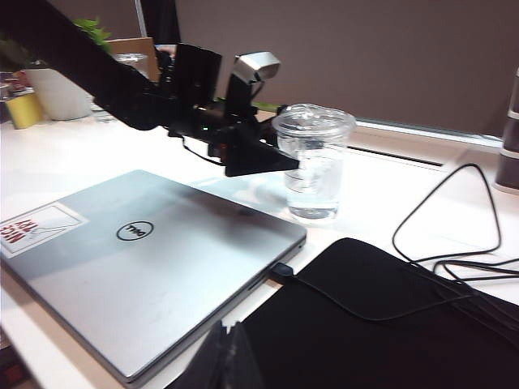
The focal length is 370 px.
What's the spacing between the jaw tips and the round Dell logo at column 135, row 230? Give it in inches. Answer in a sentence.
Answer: The gap between the jaw tips and the round Dell logo at column 135, row 230 is about 13.6 in.
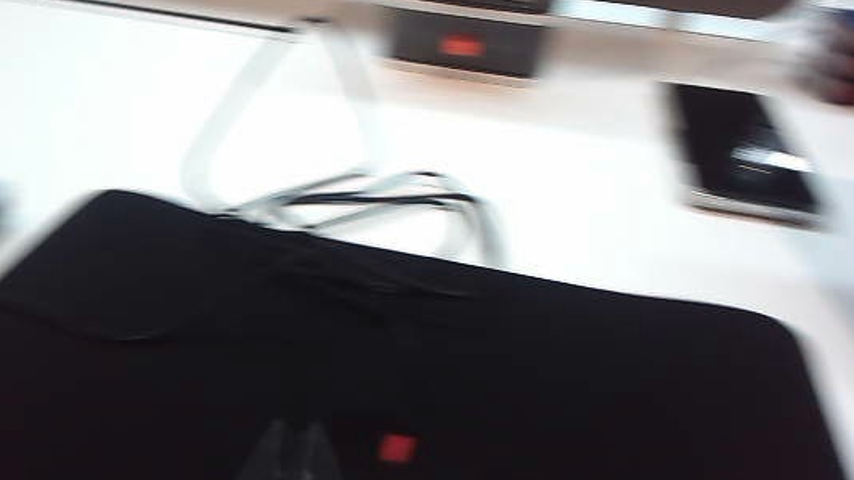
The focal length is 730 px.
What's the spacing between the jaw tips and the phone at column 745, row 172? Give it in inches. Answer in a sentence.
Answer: The gap between the jaw tips and the phone at column 745, row 172 is about 16.0 in.
